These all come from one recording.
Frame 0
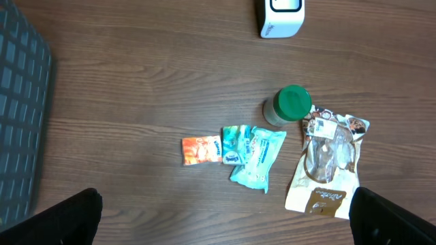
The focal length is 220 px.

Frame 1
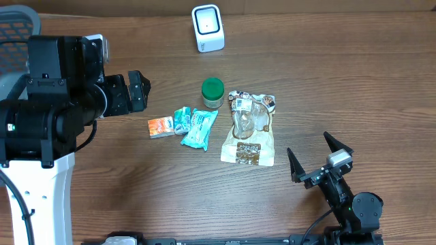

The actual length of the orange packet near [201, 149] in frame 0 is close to 0.072 m.
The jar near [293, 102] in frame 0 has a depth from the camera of 0.403 m.
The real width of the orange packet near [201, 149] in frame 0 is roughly 0.049 m.
